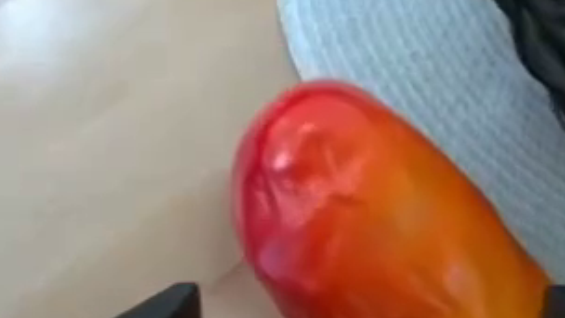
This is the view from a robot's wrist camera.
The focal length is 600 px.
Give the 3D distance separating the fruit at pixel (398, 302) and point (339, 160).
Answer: About 45 millimetres
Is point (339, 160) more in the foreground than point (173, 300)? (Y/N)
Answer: N
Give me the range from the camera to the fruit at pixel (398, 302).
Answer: About 160 millimetres
